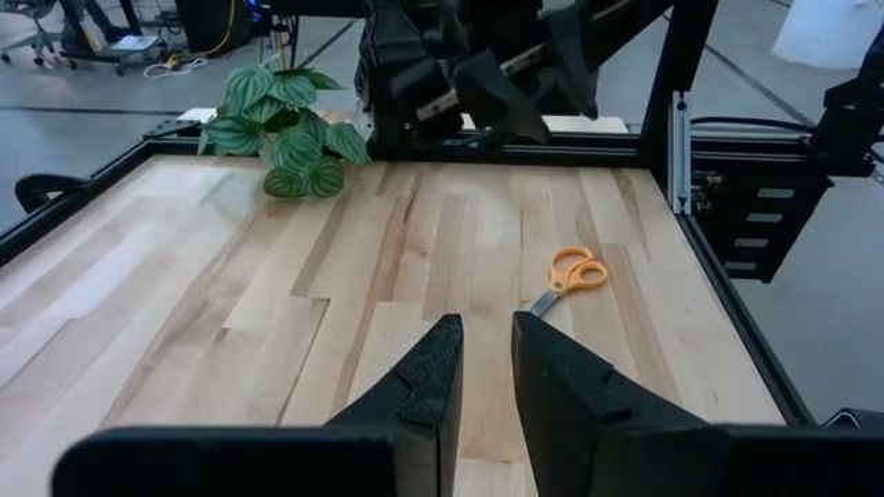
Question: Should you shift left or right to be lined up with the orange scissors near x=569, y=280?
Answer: Right.

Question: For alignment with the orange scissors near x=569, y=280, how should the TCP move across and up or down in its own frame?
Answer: 107 millimetres right, 117 millimetres down.

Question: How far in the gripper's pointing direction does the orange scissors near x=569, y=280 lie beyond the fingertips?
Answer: 298 millimetres.

